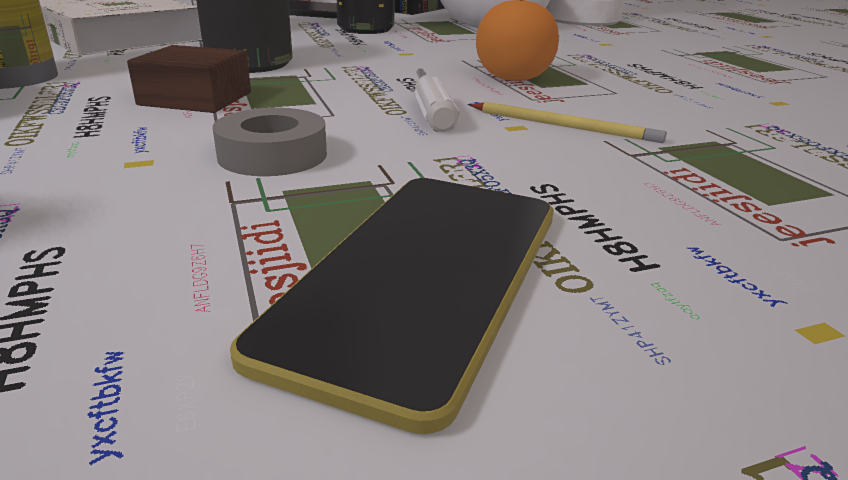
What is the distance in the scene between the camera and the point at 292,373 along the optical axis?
0.178m

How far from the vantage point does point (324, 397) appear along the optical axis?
175 mm

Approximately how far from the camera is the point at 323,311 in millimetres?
205

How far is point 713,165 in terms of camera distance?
1.173 feet

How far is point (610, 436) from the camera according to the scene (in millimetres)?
171

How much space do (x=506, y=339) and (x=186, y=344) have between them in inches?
4.22

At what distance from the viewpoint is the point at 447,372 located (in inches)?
7.09

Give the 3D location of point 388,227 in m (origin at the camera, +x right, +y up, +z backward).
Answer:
(-0.015, 0.005, -0.260)

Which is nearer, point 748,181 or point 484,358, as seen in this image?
point 484,358

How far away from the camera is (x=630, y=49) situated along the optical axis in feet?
2.135

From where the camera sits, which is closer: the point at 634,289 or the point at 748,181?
the point at 634,289

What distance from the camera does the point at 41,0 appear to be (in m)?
0.620

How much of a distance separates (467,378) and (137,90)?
13.83 inches

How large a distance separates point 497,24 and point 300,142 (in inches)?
9.19

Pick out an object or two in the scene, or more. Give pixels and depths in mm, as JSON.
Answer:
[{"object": "screwdriver", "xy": [435, 102], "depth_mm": 386}, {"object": "phone", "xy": [401, 306], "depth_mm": 209}]

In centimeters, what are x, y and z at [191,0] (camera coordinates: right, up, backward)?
(-33.3, 34.3, -86.8)

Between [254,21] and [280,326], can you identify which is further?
[254,21]

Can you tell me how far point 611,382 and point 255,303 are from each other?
12.7 centimetres
